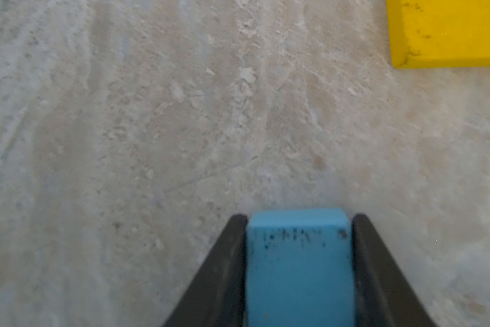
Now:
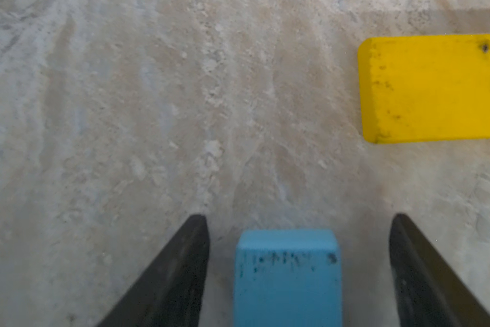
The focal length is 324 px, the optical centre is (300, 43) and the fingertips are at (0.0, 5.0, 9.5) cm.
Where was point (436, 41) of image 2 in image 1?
out of view
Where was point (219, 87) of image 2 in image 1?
[252, 19]
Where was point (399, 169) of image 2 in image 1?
[427, 97]
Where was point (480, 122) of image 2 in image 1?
out of view
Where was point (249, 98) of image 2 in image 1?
[280, 30]
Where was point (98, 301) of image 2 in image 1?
[141, 211]
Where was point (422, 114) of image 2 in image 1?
[451, 34]
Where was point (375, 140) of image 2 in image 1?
[405, 60]
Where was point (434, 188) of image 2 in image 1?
[464, 116]
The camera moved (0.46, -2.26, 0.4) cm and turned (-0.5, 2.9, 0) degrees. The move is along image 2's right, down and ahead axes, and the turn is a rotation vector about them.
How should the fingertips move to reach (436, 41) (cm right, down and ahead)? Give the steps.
Same point in image 1: out of view, so can't triangulate
Depth by eye ≈ 9.9 cm
Right of the camera = (x - centre x) · depth / focal length = (436 - 300) · 9.9 / 324 = 4.2 cm
Down from the camera = (y - centre y) · depth / focal length = (41 - 43) · 9.9 / 324 = -0.1 cm
Offset = (right, down, depth) - fingertips = (4.2, -0.1, 9.9) - (0.0, 5.0, 9.5) = (4.2, -5.1, 0.4) cm
Would the fingertips close on that exact spot? no
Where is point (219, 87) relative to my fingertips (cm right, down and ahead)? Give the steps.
Same point in image 1: (252, 19)
Lens distortion: small
With the camera's turn undone = (252, 19) rotated by (0.5, -2.9, 0) degrees = (235, 16)
Disparity in y = 16 - 87 = -71 px
Pixels from centre = 16 - 43 = -27 px
Depth = (focal length · move down - pixels from centre · move ahead) / disparity = (324 · (-2.26) - (-27) · 0.4) / (-71) = (-732.24 - (-10.8)) / (-71) = -721.44 / (-71) = 10.2 cm
Right of the camera = (x - centre x) · depth / focal length = (219 - 300) · 10.2 / 324 = -2.5 cm
Down from the camera = (y - centre y) · depth / focal length = (87 - 43) · 10.2 / 324 = 1.4 cm
Offset = (right, down, depth) - fingertips = (-2.5, 1.4, 10.2) - (0.0, 5.0, 9.5) = (-2.5, -3.6, 0.7) cm
Would the fingertips close on that exact spot? no
